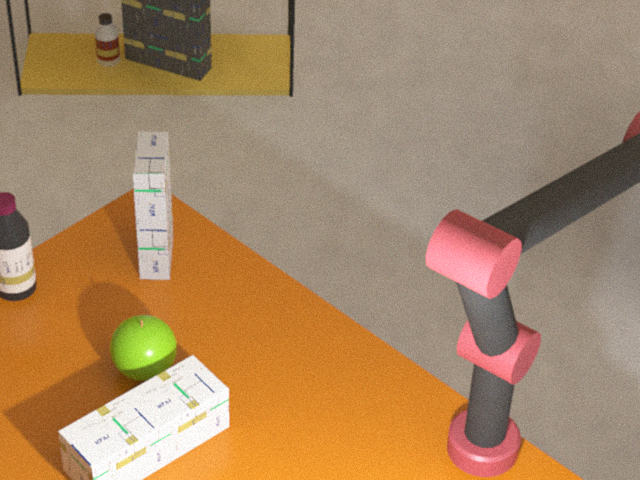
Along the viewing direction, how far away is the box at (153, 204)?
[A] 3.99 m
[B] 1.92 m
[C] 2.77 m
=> [B]
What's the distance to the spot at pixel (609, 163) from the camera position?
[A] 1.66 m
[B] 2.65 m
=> [A]
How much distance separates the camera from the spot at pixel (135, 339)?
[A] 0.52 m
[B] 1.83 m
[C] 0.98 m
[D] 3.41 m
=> [B]
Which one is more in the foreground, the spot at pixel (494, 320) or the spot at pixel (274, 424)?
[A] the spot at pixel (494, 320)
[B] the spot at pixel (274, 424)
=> [A]
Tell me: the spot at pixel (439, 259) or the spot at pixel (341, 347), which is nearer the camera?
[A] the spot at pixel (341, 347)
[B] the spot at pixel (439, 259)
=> [B]
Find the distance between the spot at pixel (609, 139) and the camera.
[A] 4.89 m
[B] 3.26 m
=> [B]
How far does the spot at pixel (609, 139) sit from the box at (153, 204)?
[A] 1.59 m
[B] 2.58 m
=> [A]
